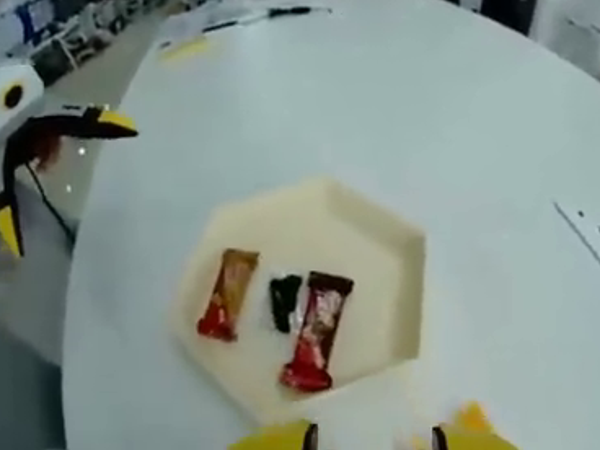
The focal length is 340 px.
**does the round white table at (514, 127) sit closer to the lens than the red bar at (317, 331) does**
No

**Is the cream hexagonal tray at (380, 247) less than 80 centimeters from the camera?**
Yes

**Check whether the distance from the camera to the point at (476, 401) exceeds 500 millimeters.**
No

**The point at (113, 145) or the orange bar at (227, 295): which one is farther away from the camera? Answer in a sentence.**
Given the point at (113, 145) and the orange bar at (227, 295), the farther one from the lens is the point at (113, 145).

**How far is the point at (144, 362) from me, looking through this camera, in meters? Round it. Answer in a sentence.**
The distance between the lens and the point at (144, 362) is 0.27 meters.

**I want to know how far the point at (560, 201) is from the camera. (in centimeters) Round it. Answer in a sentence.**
The range from the camera to the point at (560, 201) is 34 centimeters.

